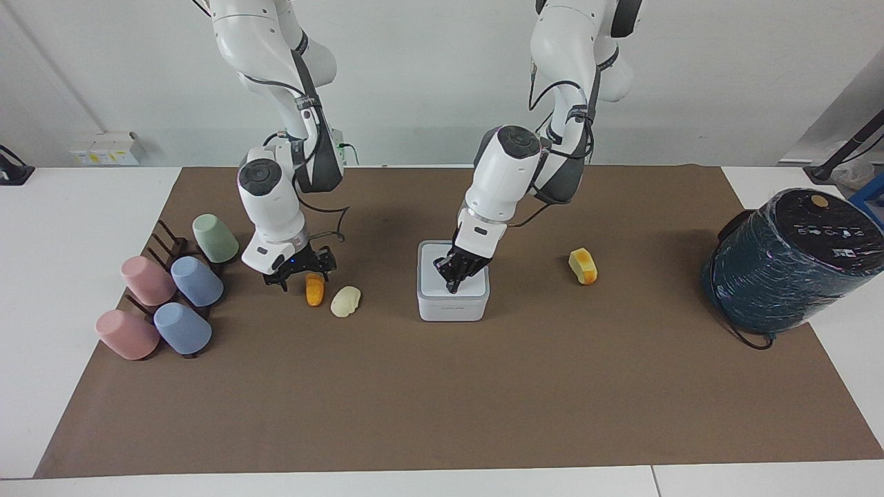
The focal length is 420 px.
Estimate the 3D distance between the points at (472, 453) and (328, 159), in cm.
60.9
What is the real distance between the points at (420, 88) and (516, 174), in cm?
127.0
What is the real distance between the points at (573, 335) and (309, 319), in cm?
58.9
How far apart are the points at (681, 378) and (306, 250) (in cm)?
82.1
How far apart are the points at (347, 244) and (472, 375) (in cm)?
45.3
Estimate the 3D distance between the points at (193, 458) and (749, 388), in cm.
110.8
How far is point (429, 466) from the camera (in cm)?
78.4
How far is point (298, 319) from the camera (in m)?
0.950
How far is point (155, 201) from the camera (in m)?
1.140
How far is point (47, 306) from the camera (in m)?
0.954
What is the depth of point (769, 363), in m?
0.919
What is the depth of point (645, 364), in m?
0.903
